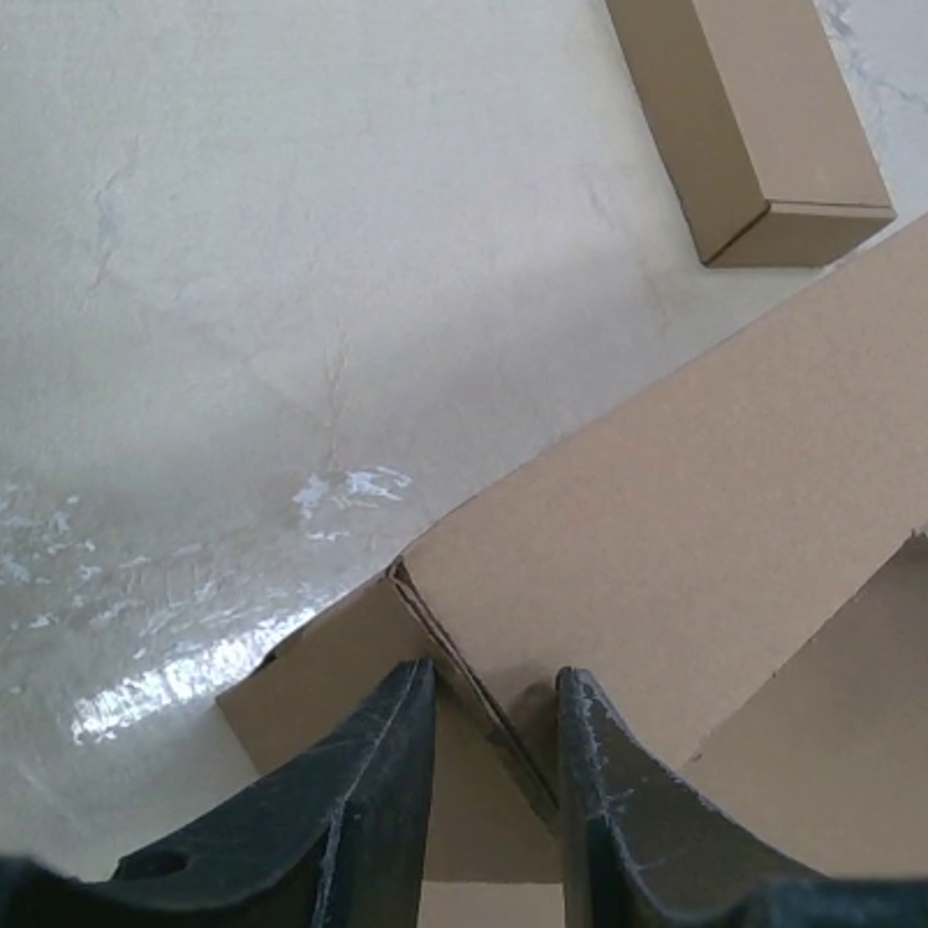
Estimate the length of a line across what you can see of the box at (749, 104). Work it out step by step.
Actual size ≈ 10.6 cm
Edge pixels: (655, 141), (839, 70)
Size in the image = √((839 - 655)² + (141 - 70)²) = 197 px
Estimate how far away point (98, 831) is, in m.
0.268
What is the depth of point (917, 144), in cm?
58.3
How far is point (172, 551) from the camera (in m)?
0.300
